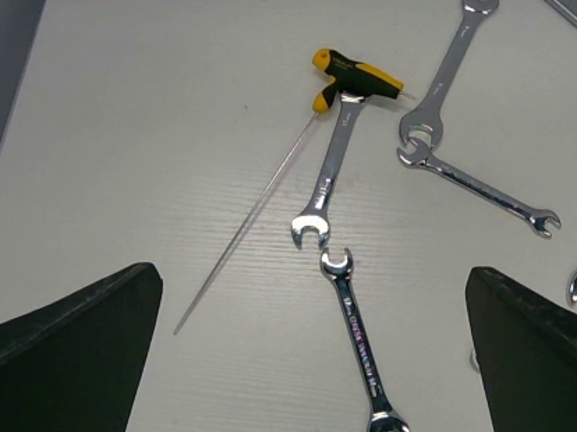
What distance is the yellow-and-black T-handle driver @ (x=357, y=81) from the camera at? In inches, please. Round it. Tell me briefly.
Answer:
It's about 17 inches away.
Range to the surface at (x=549, y=25)? In inches, please. Round it. Tell me briefly.
Answer:
Its depth is about 18 inches.
Which one is closer up, the surface at (x=356, y=415) or the surface at (x=81, y=215)? Tell me briefly.
Answer:
Looks like the surface at (x=356, y=415).
From the camera's viewpoint, is the surface at (x=173, y=163) closer in than the surface at (x=229, y=389)? Answer yes or no.
Answer:
no
Let me know whether the small double open-end wrench @ (x=363, y=354) is farther from the camera than 40 inches. Answer yes or no.
Answer:
no
